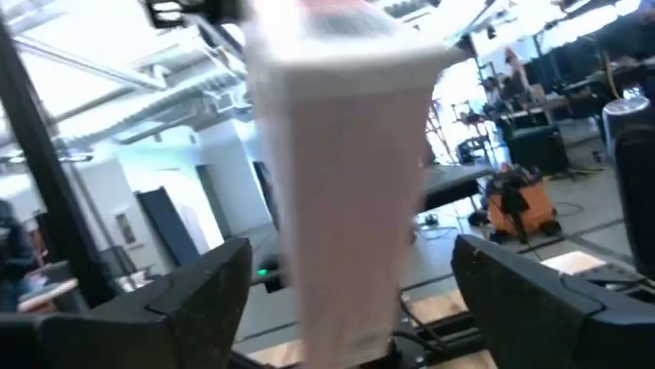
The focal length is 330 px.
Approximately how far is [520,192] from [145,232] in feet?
15.807

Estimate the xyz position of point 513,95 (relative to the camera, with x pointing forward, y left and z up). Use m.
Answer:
(4.498, -2.585, 1.245)

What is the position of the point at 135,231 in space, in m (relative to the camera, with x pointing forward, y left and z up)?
(4.820, 2.772, -0.649)

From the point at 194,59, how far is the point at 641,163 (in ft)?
15.294

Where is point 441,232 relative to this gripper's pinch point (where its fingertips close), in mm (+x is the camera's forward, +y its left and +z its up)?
(3392, -1230, -462)

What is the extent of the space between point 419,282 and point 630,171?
1.733 metres

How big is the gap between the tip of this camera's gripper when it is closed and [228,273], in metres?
0.043

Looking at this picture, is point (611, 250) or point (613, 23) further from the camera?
point (613, 23)

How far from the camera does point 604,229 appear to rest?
2437mm

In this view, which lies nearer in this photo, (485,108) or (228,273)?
(228,273)

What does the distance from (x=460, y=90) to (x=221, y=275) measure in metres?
5.354

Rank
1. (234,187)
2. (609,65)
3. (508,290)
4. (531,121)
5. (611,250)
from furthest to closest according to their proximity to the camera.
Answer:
1. (234,187)
2. (531,121)
3. (609,65)
4. (611,250)
5. (508,290)

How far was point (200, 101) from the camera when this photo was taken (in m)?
5.000

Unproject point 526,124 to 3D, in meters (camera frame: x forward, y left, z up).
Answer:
(4.420, -2.720, 0.838)

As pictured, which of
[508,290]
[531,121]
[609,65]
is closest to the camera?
[508,290]

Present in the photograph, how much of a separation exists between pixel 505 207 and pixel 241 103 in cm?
394.1

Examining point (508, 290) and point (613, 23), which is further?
point (613, 23)

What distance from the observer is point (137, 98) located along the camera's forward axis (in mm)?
4437

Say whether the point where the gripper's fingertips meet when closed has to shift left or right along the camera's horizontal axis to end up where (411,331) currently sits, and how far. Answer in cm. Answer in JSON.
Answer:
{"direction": "right", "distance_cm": 12.7}

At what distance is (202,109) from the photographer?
503.8 cm

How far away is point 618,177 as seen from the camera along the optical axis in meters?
1.168

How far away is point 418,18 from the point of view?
4.629 m

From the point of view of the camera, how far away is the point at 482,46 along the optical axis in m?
4.691

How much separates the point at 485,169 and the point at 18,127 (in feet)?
3.385

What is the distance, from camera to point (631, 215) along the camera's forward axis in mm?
1138

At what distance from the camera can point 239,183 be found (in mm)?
5231

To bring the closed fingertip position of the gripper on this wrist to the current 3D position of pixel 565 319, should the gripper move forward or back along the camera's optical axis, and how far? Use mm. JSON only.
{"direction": "back", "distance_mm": 45}
